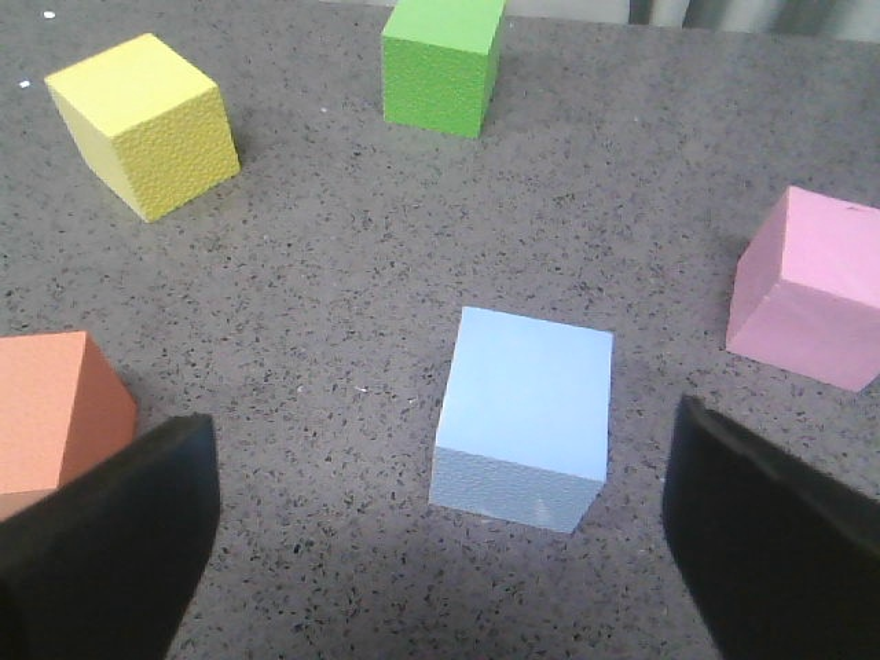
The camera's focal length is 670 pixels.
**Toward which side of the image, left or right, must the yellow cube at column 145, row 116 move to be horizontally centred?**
Right.

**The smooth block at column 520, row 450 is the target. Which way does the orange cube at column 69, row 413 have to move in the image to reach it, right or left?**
Right.

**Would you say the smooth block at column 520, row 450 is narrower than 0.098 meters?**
Yep.

